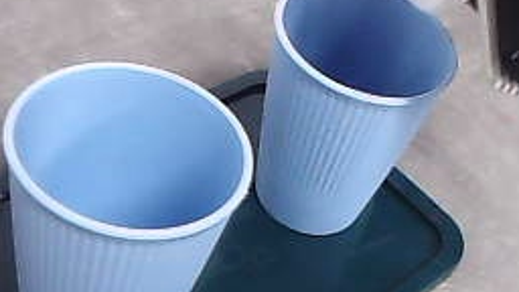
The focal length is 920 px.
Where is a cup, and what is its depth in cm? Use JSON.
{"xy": [126, 159], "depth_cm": 36.5}
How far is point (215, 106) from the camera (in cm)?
34.4
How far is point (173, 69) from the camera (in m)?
0.519
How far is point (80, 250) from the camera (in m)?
0.301
